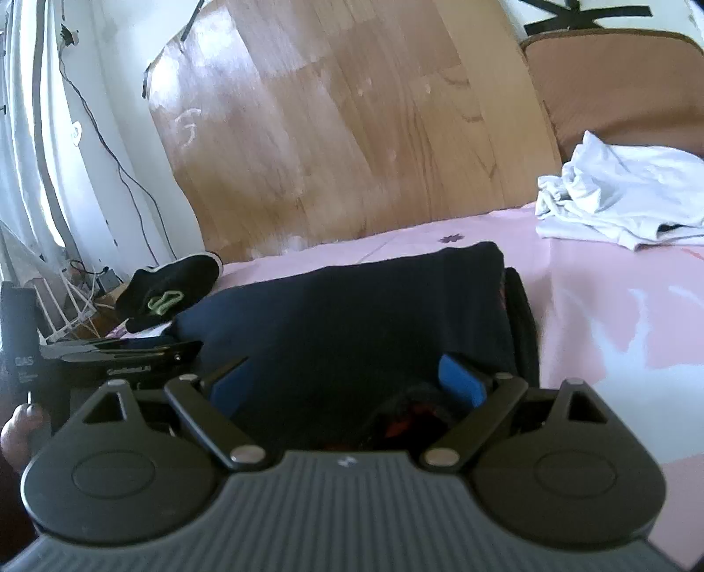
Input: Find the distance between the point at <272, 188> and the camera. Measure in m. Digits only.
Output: 0.592
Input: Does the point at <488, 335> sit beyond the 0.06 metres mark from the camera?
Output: yes
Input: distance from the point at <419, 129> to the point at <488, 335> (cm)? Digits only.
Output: 37.9
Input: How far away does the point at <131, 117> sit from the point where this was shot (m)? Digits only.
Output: 0.698
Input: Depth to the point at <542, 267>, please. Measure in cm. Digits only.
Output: 23.5
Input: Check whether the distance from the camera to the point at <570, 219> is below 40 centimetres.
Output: yes
